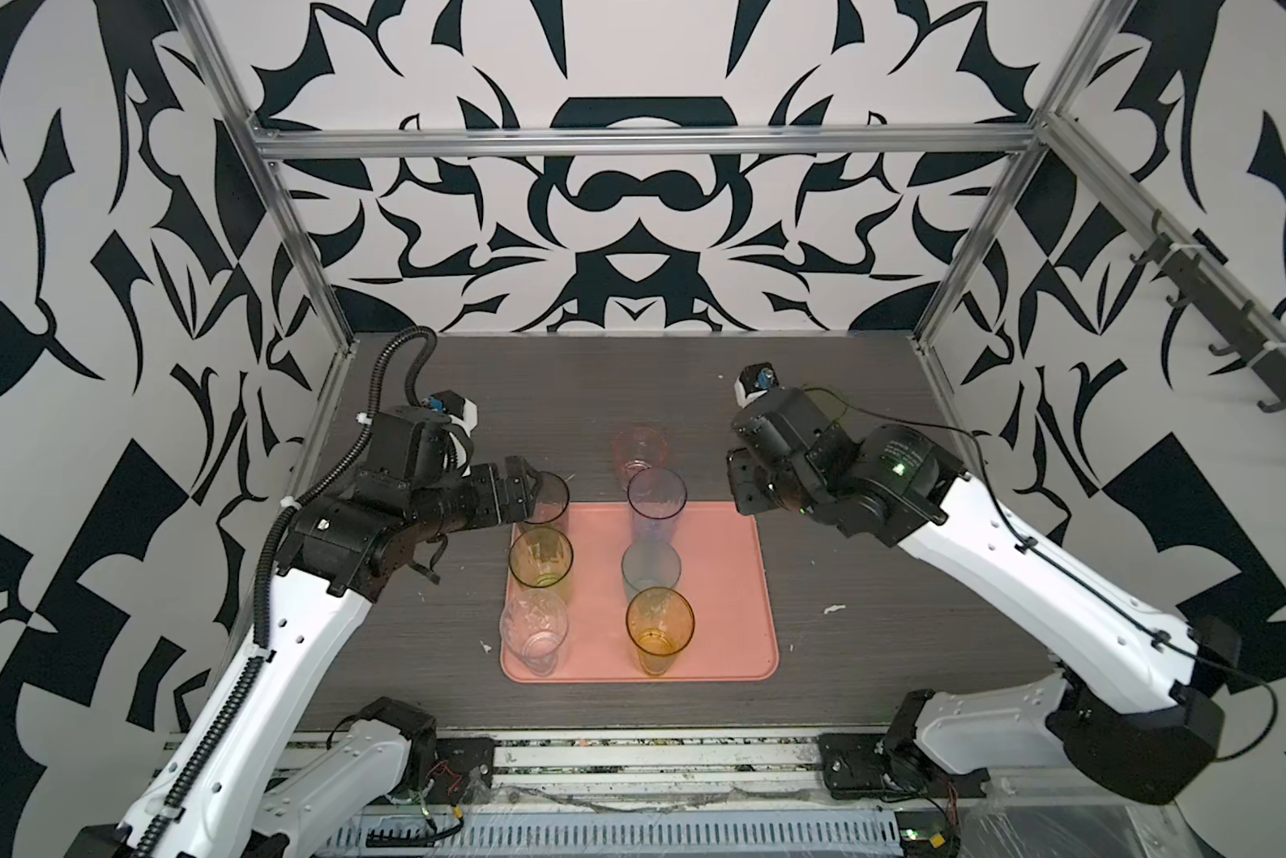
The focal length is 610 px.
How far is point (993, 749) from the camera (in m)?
0.563
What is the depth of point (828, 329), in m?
1.293
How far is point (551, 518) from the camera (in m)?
0.826
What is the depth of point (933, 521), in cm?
43.9
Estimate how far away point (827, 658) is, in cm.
84.9
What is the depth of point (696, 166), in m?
1.018
